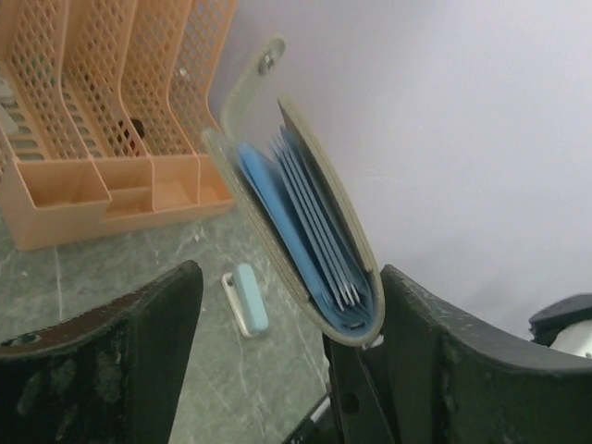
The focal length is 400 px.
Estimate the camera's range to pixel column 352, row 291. 11.0 centimetres.
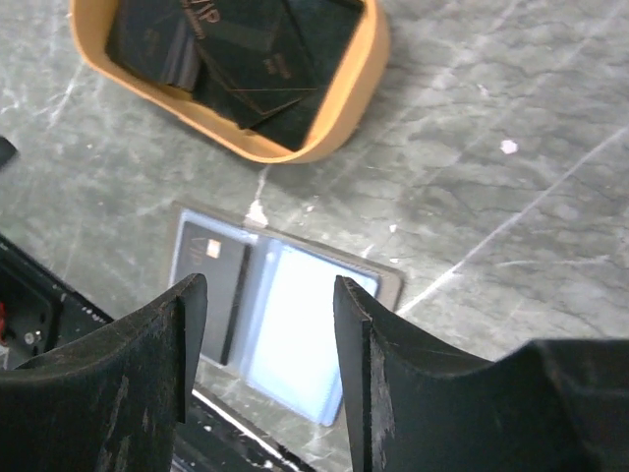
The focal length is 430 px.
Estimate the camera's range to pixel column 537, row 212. 21.0 centimetres.
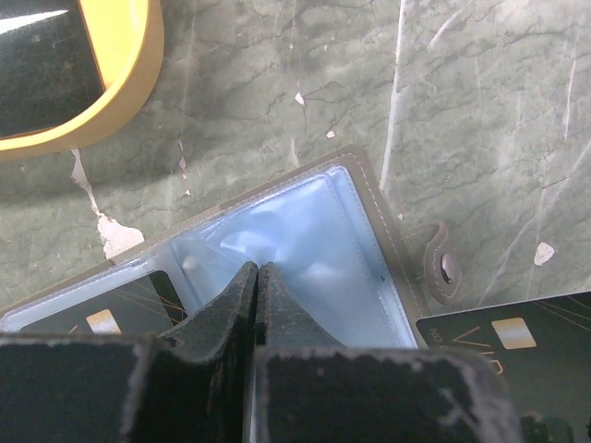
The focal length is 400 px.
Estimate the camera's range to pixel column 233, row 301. 10.2 centimetres.
